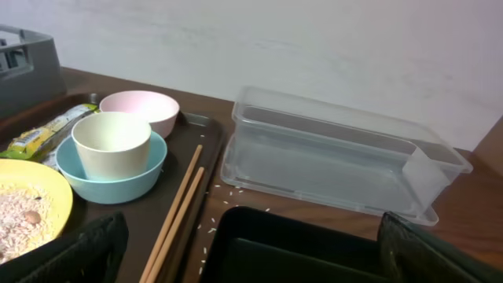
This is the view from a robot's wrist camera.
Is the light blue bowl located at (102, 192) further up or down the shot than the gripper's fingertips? up
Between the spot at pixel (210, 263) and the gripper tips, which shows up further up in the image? the gripper tips
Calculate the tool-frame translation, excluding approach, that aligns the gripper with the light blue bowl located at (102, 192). 16.0 centimeters to the left, then 9.5 centimeters down
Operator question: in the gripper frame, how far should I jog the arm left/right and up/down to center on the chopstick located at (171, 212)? 9.1 centimeters to the left, then 12.8 centimeters down
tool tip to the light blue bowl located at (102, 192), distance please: ~24.2 centimeters
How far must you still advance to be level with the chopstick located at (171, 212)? ~16.2 centimeters
